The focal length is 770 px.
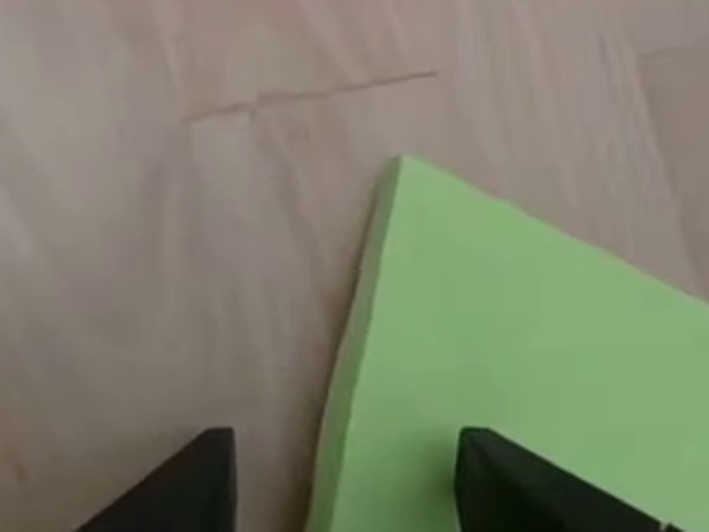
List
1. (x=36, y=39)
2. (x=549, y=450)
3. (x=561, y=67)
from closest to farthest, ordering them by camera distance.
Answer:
(x=36, y=39), (x=549, y=450), (x=561, y=67)

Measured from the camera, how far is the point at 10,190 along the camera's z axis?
9.9 centimetres

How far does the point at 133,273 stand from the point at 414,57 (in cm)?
6.3

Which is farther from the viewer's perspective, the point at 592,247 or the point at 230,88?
the point at 592,247

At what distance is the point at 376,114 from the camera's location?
0.131 metres

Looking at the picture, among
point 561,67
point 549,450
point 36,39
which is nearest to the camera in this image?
point 36,39

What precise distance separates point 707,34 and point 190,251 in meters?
0.128

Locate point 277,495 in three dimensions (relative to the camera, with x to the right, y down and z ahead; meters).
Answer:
(-0.012, 0.034, 0.112)

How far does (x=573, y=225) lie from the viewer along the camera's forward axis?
15.0 cm

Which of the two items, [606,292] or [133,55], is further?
[606,292]

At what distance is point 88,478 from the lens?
0.099 meters

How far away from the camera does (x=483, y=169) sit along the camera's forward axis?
0.462ft

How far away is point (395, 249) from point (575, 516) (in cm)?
5.3

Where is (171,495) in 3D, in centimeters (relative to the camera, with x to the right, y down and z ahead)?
(-1.9, 2.4, 7.8)

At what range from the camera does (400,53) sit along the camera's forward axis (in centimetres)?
13.5

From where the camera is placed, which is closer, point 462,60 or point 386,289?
point 386,289

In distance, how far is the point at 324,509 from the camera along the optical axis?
4.24 inches

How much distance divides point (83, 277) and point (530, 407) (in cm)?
7.3

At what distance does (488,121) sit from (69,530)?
0.098 meters

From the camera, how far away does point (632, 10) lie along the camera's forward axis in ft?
0.545

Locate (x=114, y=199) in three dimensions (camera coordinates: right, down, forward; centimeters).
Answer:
(-3.4, -0.9, 10.6)

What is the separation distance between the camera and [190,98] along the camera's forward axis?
114 mm
